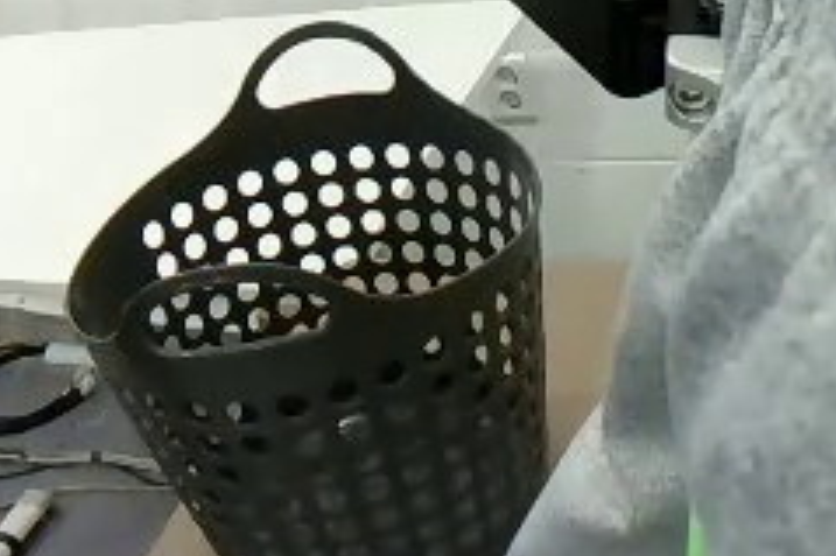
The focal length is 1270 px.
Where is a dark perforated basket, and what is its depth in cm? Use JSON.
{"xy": [383, 361], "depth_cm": 52.8}
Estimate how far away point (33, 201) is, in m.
1.15
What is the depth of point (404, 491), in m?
0.57
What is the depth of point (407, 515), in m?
0.58
